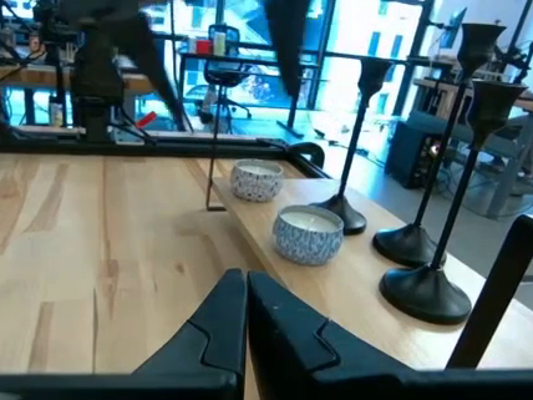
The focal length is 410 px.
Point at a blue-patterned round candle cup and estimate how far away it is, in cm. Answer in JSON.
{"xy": [308, 226], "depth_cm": 36.7}
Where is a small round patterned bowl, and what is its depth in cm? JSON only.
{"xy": [258, 175], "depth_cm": 46.1}
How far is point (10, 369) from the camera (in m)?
0.28
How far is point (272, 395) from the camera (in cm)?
8.0
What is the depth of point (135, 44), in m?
0.24
